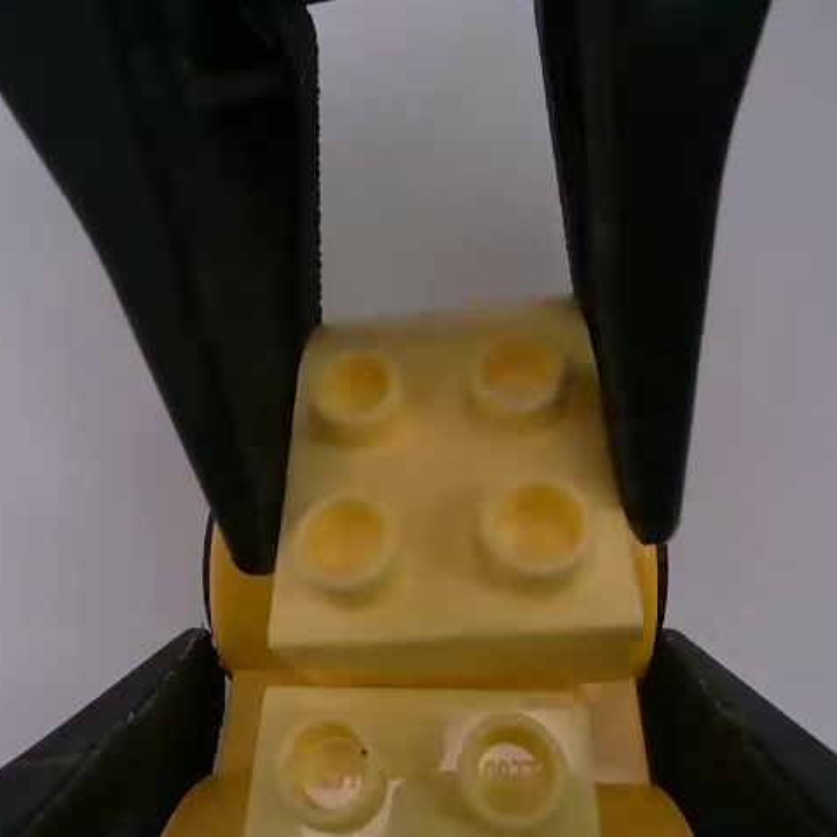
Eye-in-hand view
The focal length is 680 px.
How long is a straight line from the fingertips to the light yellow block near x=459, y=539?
approximately 0.039 meters
